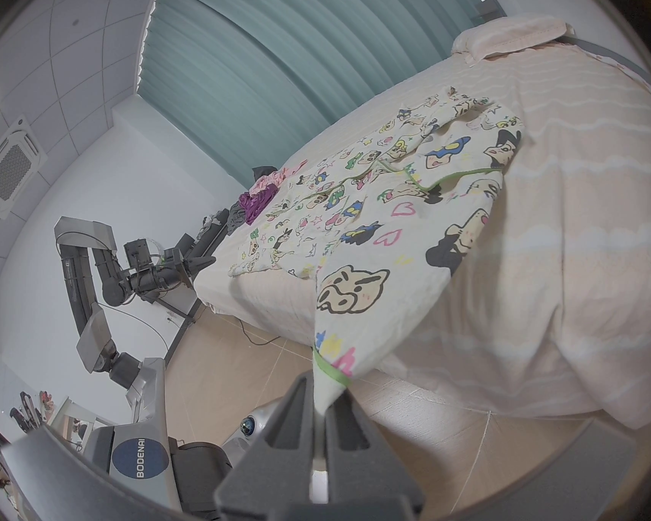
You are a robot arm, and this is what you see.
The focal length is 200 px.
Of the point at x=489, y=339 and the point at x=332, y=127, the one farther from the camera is the point at x=332, y=127.
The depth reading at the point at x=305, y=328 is 12.3 inches.
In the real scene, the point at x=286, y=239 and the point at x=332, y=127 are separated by 47.0 inches, point to point.
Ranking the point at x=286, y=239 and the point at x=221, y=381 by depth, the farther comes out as the point at x=221, y=381.
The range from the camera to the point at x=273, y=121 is 67.9 inches.
